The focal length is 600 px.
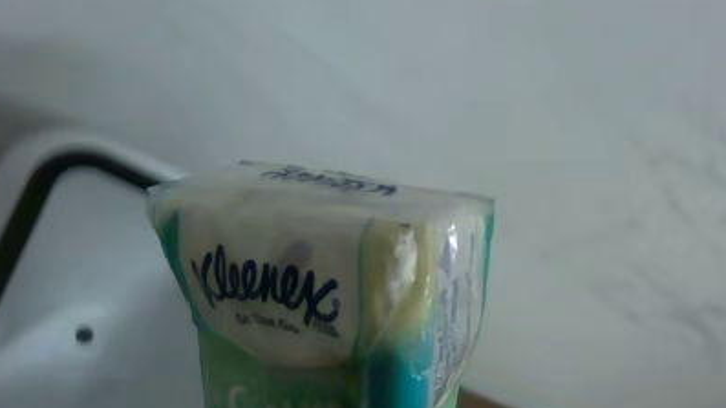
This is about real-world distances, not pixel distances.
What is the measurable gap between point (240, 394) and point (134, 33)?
161 millimetres

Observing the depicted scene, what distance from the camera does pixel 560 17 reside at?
0.208m

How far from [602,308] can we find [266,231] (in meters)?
0.284

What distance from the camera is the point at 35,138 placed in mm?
177

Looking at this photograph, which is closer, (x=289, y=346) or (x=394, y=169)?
(x=289, y=346)

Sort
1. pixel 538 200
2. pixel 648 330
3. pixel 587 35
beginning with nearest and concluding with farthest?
1. pixel 587 35
2. pixel 538 200
3. pixel 648 330

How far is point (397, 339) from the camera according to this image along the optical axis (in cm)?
7.9

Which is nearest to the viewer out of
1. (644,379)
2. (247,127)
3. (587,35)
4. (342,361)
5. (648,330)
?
(342,361)

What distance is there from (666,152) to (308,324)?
8.55 inches

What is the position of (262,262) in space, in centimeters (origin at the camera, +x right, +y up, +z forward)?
(-1.4, -0.9, 8.6)

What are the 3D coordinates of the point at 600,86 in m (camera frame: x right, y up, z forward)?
(0.092, 0.045, 0.227)

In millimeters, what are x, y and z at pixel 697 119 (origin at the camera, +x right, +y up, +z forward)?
(136, 34, 237)

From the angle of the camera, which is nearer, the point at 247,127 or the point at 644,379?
the point at 247,127

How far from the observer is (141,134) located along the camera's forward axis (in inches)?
9.55

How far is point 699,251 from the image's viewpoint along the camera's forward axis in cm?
29.1

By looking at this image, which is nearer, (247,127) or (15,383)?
(15,383)

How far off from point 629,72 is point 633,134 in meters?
0.030

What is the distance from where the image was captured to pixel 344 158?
252mm

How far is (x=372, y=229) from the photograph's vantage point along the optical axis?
0.260 feet

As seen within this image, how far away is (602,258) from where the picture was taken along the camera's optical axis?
0.295 metres

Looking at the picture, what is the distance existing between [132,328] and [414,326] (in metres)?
0.122

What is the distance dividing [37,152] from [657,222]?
0.257m

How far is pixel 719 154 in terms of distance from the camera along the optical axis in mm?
249
